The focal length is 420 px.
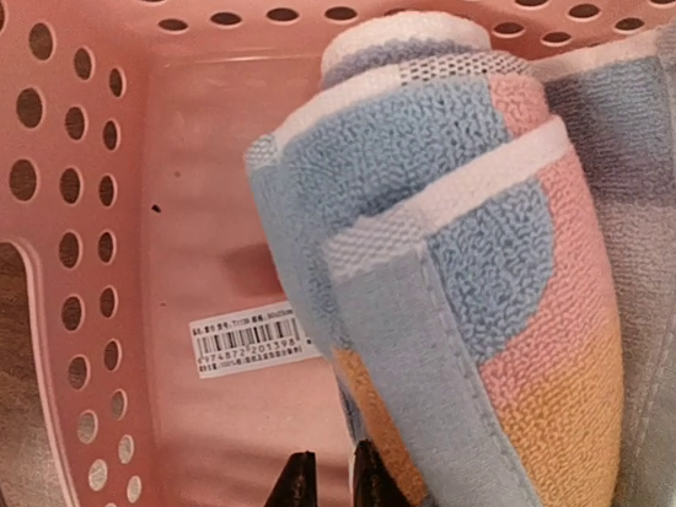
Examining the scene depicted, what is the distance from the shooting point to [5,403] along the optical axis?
0.405 ft

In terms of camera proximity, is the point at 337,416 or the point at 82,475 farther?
the point at 337,416

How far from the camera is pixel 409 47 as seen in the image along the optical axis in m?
0.064

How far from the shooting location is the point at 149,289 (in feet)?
0.386

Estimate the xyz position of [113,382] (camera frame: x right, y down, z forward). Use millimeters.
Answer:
(-62, 36, 100)

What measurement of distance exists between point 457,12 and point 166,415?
0.471 feet

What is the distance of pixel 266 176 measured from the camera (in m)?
0.066

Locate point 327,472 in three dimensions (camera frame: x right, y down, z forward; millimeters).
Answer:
(-3, 71, 122)

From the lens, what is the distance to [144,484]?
0.109m

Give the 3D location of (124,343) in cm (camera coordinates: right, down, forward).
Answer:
(-6.1, 2.6, 10.7)

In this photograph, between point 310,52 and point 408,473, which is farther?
point 310,52

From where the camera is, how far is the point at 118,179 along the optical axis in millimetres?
103

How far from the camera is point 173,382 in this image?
0.392ft

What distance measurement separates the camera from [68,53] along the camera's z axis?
2.88 inches

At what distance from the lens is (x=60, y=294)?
80 millimetres

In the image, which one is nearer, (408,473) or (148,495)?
(408,473)

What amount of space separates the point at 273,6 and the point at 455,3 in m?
0.043

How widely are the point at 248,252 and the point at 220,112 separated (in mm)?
42

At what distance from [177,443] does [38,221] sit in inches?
3.37

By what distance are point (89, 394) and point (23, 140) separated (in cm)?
6.3

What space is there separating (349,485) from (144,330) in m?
0.082
